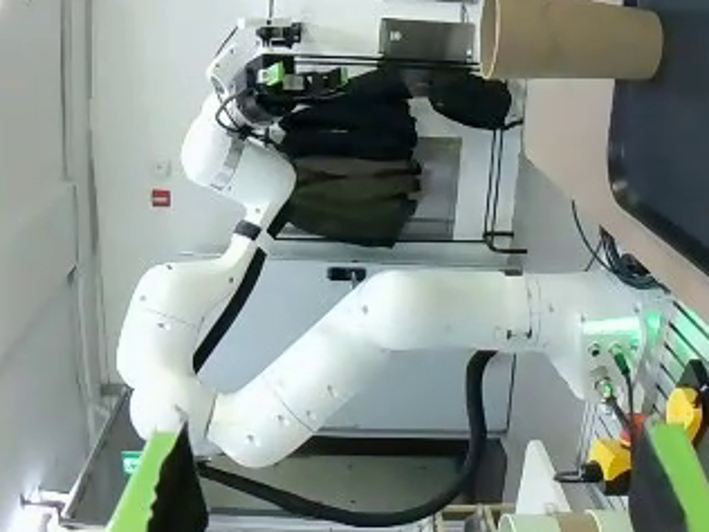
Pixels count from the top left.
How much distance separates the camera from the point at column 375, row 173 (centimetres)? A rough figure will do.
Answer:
420
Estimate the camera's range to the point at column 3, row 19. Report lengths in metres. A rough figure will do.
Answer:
3.19
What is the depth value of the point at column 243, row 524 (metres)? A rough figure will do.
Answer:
5.05
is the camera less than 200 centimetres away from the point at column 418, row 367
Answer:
No.
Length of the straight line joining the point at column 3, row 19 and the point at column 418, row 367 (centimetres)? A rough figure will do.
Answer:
282
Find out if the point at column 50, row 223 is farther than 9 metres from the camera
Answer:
No.
